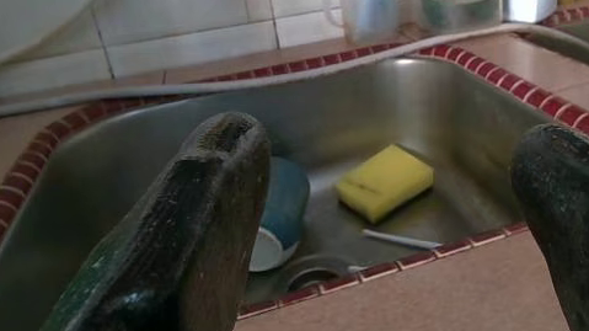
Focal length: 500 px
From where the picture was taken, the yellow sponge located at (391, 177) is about 53.6 cm away.
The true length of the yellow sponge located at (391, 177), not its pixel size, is 9.3 cm.
